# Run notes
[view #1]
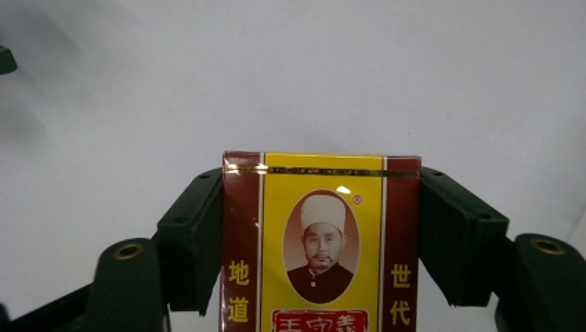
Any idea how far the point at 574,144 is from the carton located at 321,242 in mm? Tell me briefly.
235 millimetres
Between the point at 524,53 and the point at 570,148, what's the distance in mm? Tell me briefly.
About 87 millimetres.
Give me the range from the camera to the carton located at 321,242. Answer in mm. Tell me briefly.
About 76 millimetres from the camera.
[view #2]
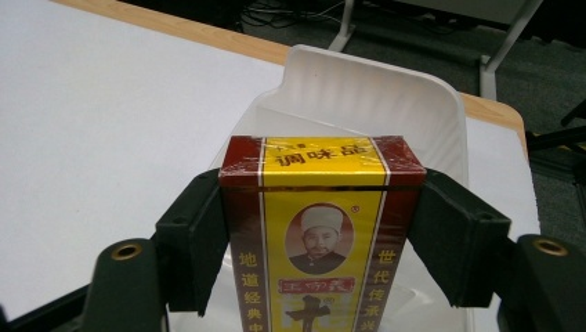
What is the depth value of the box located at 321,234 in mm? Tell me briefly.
I'd estimate 91 millimetres.
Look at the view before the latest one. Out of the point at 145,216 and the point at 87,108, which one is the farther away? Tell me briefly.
The point at 87,108 is further away.
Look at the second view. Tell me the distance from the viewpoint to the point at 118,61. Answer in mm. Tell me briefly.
344 millimetres, roughly.
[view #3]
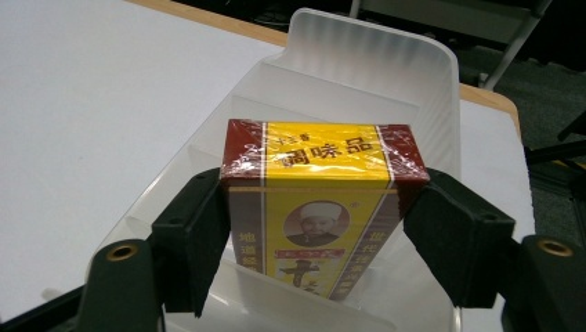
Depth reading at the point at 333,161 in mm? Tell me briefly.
The camera is 76 millimetres from the point at 333,161.
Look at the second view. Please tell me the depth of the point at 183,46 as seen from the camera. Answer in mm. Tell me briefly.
Close to 371 millimetres.
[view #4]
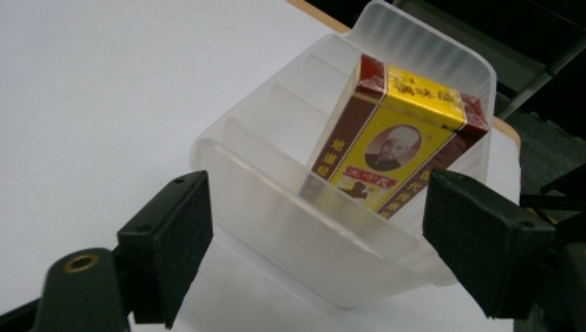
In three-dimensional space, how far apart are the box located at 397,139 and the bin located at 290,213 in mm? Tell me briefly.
roughly 59 millimetres
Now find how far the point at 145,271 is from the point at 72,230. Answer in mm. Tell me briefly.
I get 148 millimetres.
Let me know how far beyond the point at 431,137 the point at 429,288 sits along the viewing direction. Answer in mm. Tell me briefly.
I'd say 89 millimetres.
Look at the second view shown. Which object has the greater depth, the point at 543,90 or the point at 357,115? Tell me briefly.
That would be the point at 543,90.
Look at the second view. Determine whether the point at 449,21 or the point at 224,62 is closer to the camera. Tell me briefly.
The point at 224,62 is nearer.
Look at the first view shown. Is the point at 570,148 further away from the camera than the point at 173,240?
Yes.
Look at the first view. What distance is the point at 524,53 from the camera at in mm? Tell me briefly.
I'd estimate 242 millimetres.
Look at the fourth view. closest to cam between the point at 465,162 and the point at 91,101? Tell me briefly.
The point at 465,162 is nearer the lens.
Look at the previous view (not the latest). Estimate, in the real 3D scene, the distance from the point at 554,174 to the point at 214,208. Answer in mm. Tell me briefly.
1570 millimetres
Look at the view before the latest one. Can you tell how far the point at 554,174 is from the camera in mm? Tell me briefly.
It's 1210 millimetres away.
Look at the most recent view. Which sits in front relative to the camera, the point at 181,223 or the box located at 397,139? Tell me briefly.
The point at 181,223 is the nearer one.
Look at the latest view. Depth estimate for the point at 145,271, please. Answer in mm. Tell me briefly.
Roughly 64 millimetres.
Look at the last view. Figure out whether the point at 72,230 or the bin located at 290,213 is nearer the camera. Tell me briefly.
The bin located at 290,213 is the nearer one.
